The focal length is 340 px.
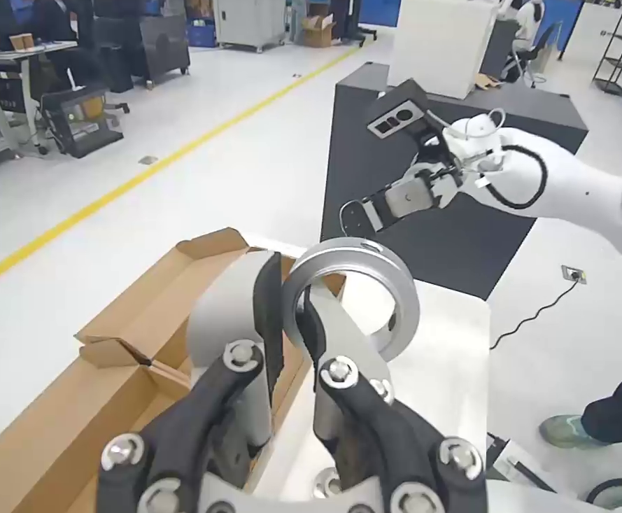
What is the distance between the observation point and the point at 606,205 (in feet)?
1.570

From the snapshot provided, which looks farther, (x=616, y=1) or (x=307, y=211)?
(x=616, y=1)

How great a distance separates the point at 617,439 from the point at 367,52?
6.199m

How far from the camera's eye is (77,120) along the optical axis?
2.539 m

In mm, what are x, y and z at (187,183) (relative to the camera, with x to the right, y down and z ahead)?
(-872, -521, 2364)

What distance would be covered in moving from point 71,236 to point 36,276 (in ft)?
1.088

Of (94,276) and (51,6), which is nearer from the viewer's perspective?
(94,276)

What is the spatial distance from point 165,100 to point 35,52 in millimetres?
1527

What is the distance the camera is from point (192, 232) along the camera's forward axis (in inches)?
77.26

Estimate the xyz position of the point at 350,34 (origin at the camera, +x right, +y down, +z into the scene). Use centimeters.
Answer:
(68.3, -388.8, 613.7)

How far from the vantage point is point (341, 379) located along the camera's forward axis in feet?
0.272

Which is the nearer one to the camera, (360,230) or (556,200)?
(360,230)

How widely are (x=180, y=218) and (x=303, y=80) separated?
10.624ft

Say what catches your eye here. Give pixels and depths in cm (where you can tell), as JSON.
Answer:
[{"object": "large metal ring", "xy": [375, 283]}, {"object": "box", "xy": [29, 472], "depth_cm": 37.2}]

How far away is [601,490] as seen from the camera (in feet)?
3.315

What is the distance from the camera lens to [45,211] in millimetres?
2007

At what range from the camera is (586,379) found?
1403 mm

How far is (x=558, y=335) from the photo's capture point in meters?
1.580
